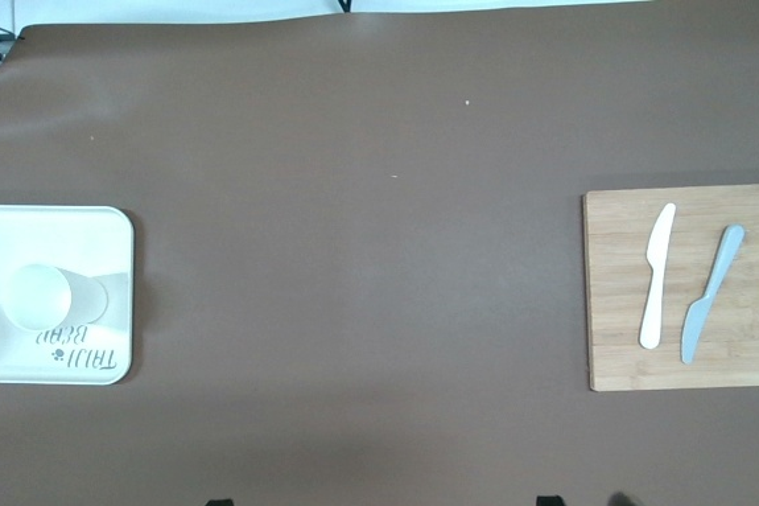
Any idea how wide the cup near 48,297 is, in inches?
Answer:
Around 2.6 in.
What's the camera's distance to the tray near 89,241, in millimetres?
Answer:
Around 629 mm.
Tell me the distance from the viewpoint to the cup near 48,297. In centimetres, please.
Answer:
Around 56.3 cm.
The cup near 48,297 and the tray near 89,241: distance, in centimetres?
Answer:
Around 9.9 cm.
